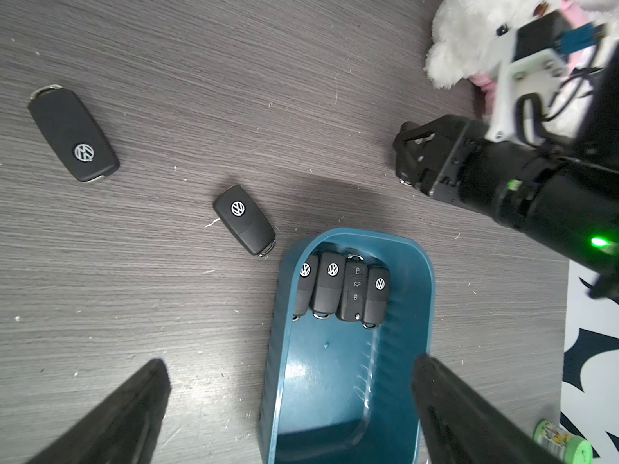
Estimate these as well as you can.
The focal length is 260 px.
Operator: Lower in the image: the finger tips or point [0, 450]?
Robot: point [0, 450]
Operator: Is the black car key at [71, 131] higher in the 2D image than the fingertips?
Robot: yes
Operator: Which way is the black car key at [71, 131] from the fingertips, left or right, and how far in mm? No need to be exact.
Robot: left by 163
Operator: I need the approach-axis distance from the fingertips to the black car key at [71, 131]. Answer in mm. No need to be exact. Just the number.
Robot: 144
